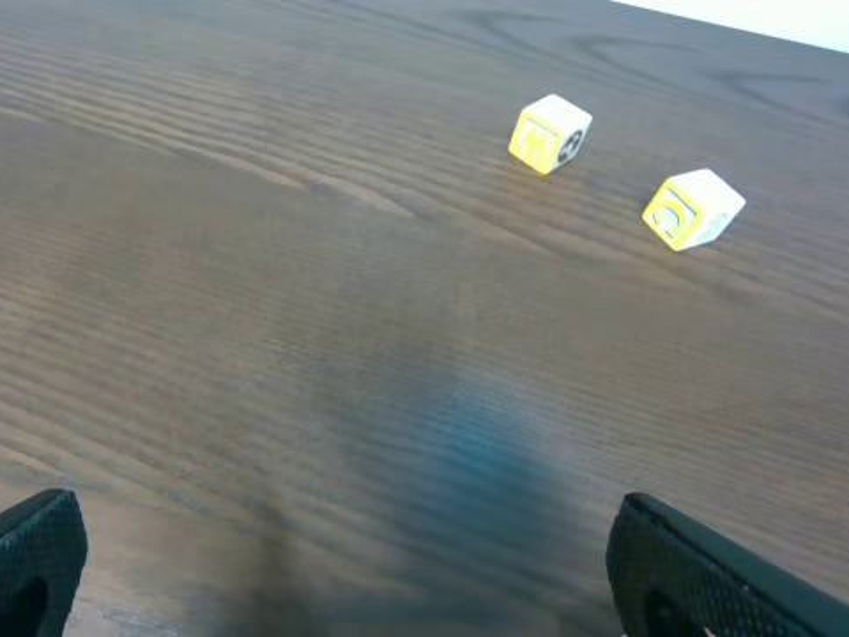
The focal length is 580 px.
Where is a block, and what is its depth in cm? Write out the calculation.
Pixel: (547, 140)
Edge pixels: (520, 116), (577, 150)
Size in pixels = √((577 − 520)² + (150 − 116)²) = 66 px
True size ≈ 4.0 cm
Depth = focal length × true size / size in pixels = 580 × 4.0 / 66 = 35.2 cm
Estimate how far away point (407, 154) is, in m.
0.339
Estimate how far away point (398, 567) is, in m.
0.199
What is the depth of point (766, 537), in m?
0.219
